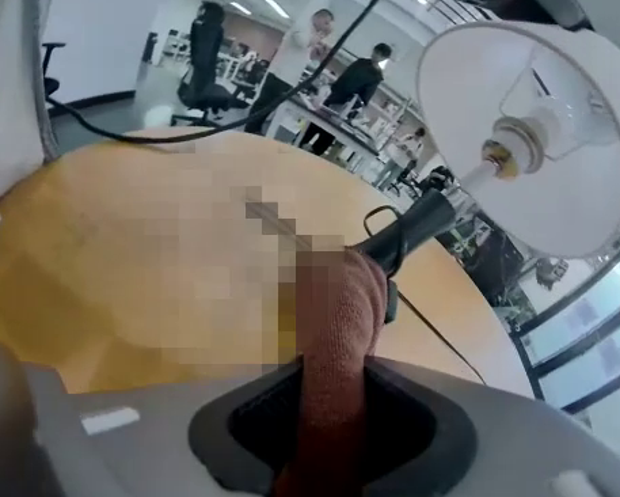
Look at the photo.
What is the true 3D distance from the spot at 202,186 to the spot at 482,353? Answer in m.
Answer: About 0.499m, straight-line.
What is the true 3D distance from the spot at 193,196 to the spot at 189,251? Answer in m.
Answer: About 0.077m, straight-line.
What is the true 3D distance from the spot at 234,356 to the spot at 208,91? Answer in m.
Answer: About 2.003m, straight-line.
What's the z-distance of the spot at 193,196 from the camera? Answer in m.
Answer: I'd say 0.208m.
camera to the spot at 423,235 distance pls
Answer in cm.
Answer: 15.0cm from the camera.
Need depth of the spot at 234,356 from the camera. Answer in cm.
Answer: Estimated at 12.6cm.
